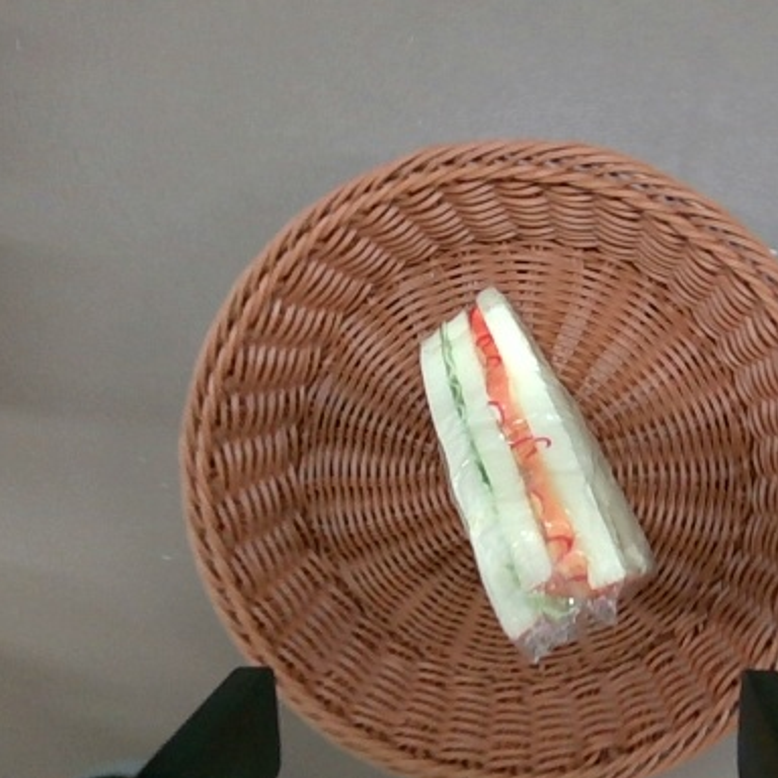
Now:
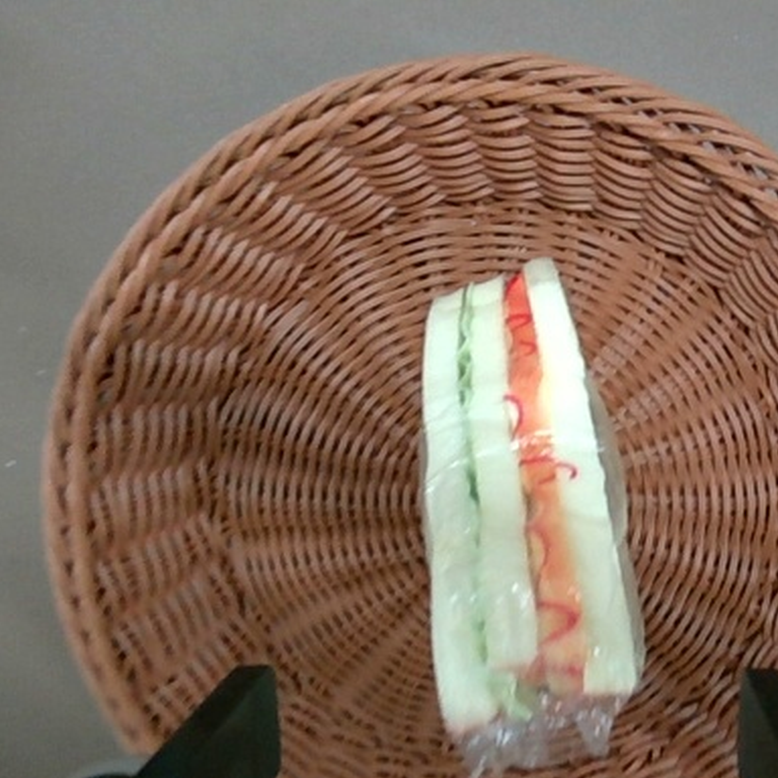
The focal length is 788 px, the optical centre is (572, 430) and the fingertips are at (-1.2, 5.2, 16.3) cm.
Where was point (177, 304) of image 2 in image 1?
[259, 362]
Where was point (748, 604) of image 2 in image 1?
[735, 493]
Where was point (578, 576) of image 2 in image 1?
[566, 513]
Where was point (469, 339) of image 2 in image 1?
[453, 367]
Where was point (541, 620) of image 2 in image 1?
[550, 550]
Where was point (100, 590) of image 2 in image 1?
[238, 580]
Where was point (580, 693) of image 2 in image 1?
[588, 590]
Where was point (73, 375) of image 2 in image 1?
[195, 425]
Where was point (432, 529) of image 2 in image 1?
[463, 510]
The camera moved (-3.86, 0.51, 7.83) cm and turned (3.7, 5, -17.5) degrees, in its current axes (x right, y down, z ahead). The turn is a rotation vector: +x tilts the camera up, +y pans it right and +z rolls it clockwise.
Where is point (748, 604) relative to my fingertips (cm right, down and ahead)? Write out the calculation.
Same point in image 1: (735, 493)
Lens distortion: small
Without the rotation = (735, 493) rotated by (-3.7, -5, 17.5) degrees = (633, 578)
Parallax in x = 633 − 748 = -115 px
Pixels from centre = 633 − 572 = 61 px
Depth = (focal length × move right − pixels from centre × move ahead) / parallax = (788 × (-3.86) − 61 × 7.83) / (-115) = (-3041.68 − 477.63) / (-115) = -3519.31 / (-115) = 30.6 cm
Right of the camera = (x − centre x) × depth / focal length = (748 − 572) × 30.6 / 788 = 6.8 cm
Down from the camera = (y − centre y) × depth / focal length = (604 − 430) × 30.6 / 788 = 6.8 cm
Offset = (right, down, depth) − fingertips = (6.8, 6.8, 30.6) − (-1.2, 5.2, 16.3) = (8.0, 1.6, 14.3) cm
Between the fingers? no
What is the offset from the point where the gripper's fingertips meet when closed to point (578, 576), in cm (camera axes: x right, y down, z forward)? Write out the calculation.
Same point in image 1: (566, 513)
Lens distortion: small
Without the rotation = (566, 513) rotated by (-3.7, -5, 17.5) degrees = (465, 548)
Parallax in x = 465 − 578 = -113 px
Pixels from centre = 465 − 572 = -107 px
Depth = (focal length × move right − pixels from centre × move ahead) / parallax = (788 × (-3.86) − (-107) × 7.83) / (-113) = (-3041.68 − (-837.81)) / (-113) = -2203.87 / (-113) = 19.5 cm
Right of the camera = (x − centre x) × depth / focal length = (578 − 572) × 19.5 / 788 = 0.1 cm
Down from the camera = (y − centre y) × depth / focal length = (576 − 430) × 19.5 / 788 = 3.6 cm
Offset = (right, down, depth) − fingertips = (0.1, 3.6, 19.5) − (-1.2, 5.2, 16.3) = (1.3, -1.6, 3.2) cm
Between the fingers? no
